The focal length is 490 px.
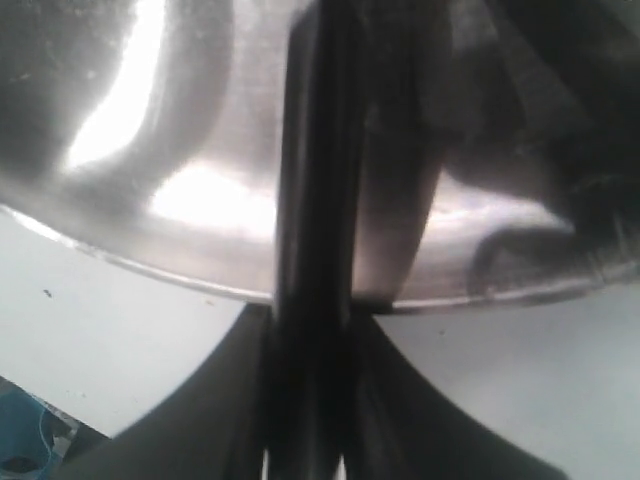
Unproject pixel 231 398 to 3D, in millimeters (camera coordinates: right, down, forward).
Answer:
(-12, 25, 69)

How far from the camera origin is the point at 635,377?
110mm

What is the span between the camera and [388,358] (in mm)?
83

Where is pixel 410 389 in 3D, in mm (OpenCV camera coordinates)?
(14, 25, 74)

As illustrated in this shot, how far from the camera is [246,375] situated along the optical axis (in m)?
0.075

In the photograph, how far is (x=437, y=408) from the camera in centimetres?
6.9

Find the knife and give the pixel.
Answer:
(315, 180)

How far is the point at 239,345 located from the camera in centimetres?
8.5

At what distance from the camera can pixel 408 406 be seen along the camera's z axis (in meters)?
0.070

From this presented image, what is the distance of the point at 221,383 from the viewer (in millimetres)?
73

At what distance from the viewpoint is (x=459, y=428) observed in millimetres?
64
